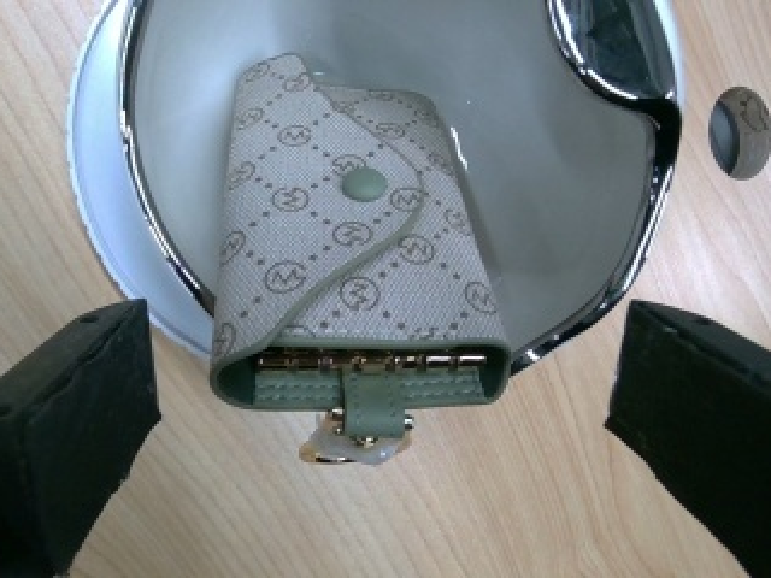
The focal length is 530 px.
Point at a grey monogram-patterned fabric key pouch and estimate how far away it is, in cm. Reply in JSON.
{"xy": [360, 328], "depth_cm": 10.5}
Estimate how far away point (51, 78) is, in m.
0.172
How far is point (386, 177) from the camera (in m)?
0.126
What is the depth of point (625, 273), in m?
0.119
